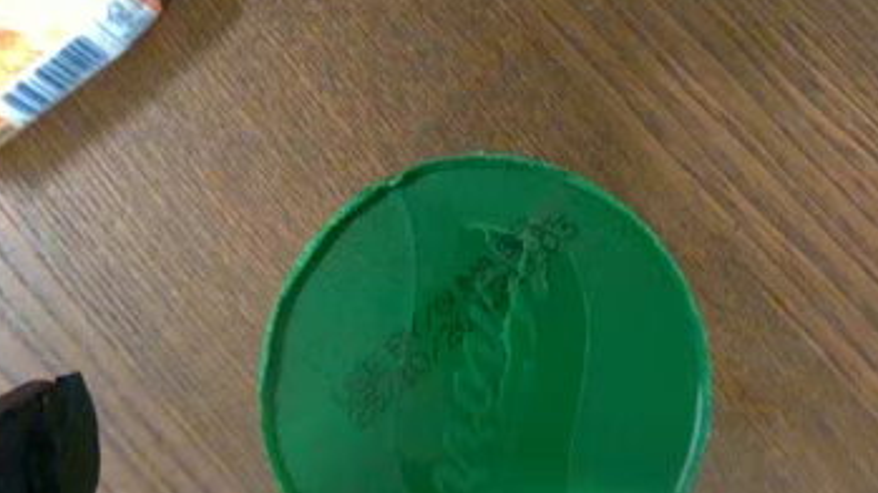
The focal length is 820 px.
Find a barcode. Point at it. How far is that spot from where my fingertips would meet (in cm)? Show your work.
Where the fingertips would meet: pixel (474, 437), depth ≈ 9.5 cm
Barcode: pixel (76, 61), depth ≈ 20.7 cm
Ahead = object depth − fingertip depth = 20.7 − 9.5 = 11.2 cm
Right of the fingertips ≈ -10.1 cm
Down from the fingertips ≈ -5.4 cm
Total distance = √(ahead² + right² + down²) = √(11.2² + (-10.1)² + (-5.4)²) = 16.0 cm
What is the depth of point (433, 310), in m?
0.118
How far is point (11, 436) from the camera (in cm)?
8.0
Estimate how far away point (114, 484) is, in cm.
19.7
